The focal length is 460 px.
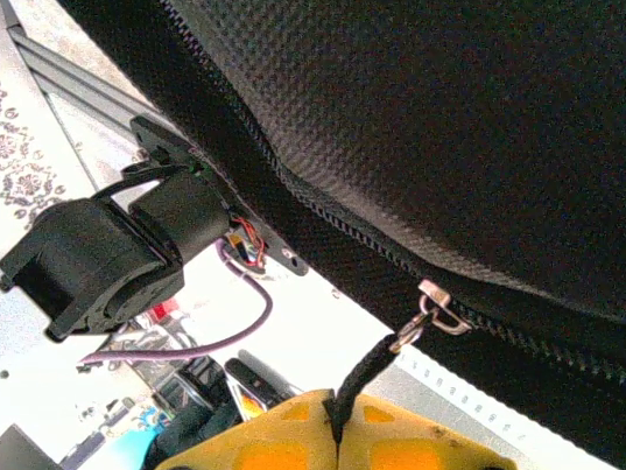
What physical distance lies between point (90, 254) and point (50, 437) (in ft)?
11.919

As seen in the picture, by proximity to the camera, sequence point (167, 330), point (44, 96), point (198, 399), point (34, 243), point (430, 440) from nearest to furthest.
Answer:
1. point (430, 440)
2. point (34, 243)
3. point (44, 96)
4. point (167, 330)
5. point (198, 399)

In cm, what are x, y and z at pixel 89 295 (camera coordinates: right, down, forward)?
(-13.7, 3.7, 28.6)

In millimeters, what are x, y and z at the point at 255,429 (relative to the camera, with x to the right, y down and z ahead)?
(-9, 31, 74)

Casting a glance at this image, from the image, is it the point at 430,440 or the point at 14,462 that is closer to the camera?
the point at 430,440

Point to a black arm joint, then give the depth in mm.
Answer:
(105, 261), 291 mm

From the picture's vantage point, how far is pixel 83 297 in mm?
286

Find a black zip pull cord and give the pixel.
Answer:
(372, 366)

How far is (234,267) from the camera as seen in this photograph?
0.466 meters

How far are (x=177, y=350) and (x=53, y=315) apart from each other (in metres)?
0.087

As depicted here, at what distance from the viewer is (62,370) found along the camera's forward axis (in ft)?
1.013

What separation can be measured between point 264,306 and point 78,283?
0.770 ft

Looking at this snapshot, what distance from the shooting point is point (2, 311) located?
0.291 m

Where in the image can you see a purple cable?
(198, 349)

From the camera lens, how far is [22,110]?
1.795 feet

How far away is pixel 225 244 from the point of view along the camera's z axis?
1.485 ft

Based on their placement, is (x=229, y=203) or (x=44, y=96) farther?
(x=44, y=96)

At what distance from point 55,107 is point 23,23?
4.57 inches

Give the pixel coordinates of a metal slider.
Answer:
[436,309]

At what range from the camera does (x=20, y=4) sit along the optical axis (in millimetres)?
430

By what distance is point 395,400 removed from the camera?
0.422 metres
